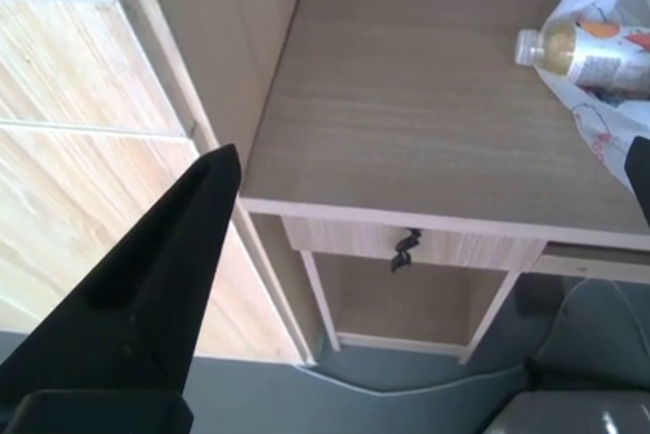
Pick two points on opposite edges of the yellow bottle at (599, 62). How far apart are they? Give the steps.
Real size: about 6.9 cm
Edge pixels: (597, 87), (604, 23)
Apparent size = sqrt((604 - 597)^2 + (87 - 23)^2) = 64 px
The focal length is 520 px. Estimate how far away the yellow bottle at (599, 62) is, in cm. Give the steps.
Depth = focal length * real size / apparent size = 520 * 6.9 / 64 = 56.1 cm
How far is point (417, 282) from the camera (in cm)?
109.8
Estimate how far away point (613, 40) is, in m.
0.55
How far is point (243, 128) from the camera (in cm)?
51.2
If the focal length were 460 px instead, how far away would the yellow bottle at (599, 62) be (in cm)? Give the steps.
Depth = focal length * real size / apparent size = 460 * 6.9 / 64 = 49.6 cm
